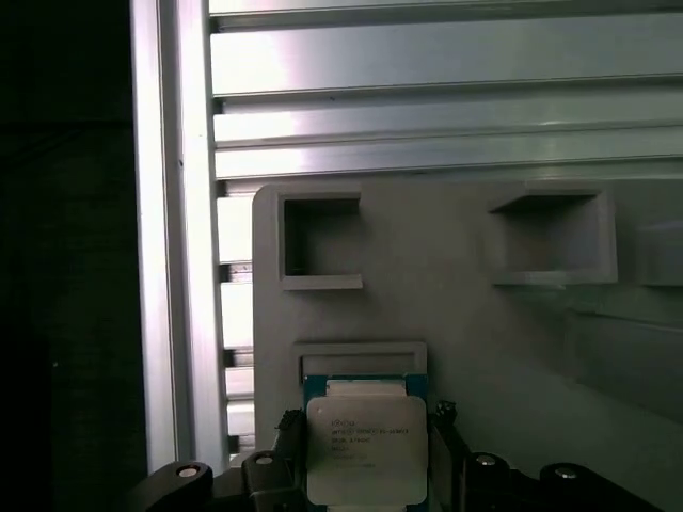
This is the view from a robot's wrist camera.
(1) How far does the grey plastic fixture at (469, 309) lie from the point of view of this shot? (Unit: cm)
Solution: Roughly 19 cm.
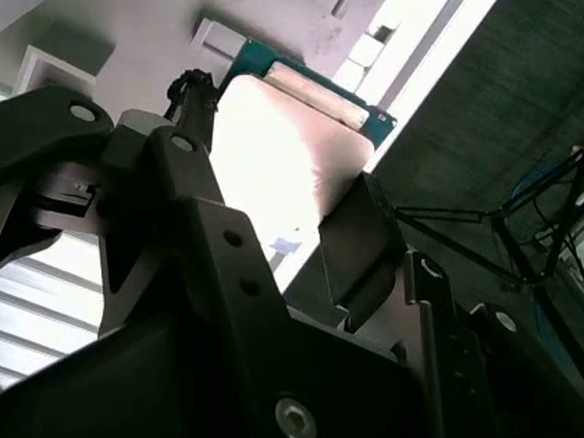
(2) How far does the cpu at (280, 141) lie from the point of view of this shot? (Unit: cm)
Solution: Roughly 14 cm.
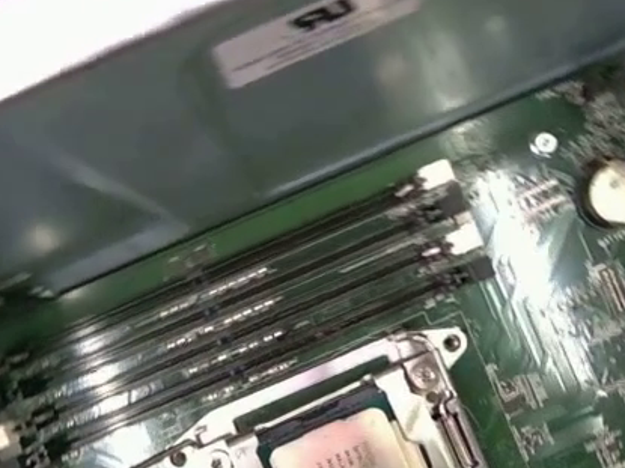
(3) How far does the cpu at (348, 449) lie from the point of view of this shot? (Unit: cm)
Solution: Roughly 18 cm.
